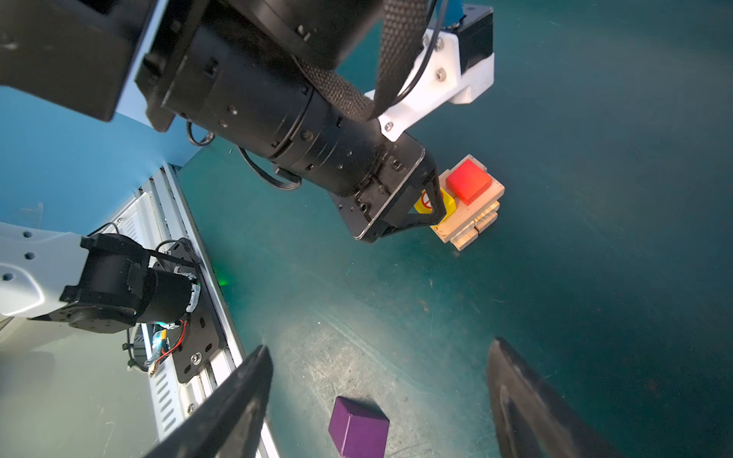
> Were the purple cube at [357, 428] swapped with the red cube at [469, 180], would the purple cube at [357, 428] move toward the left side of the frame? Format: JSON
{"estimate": "no"}
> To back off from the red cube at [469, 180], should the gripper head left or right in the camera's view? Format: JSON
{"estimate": "left"}
